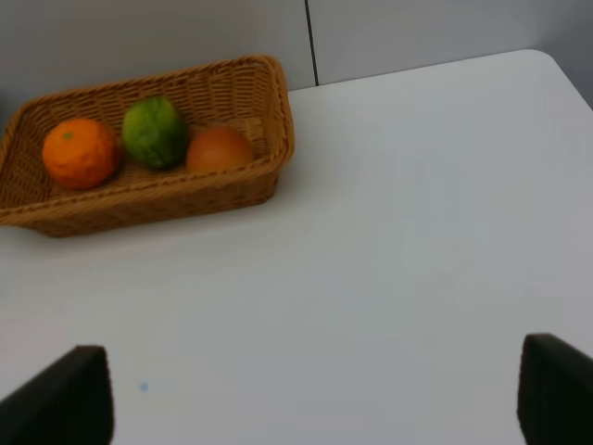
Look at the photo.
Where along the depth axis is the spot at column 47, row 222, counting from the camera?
51.9 cm
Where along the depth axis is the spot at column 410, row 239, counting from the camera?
49.2 cm
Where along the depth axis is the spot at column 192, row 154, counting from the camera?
54.5 cm
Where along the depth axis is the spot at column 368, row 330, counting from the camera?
43.5 cm
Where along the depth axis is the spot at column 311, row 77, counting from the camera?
67.4 cm
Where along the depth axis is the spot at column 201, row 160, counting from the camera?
53.3 cm
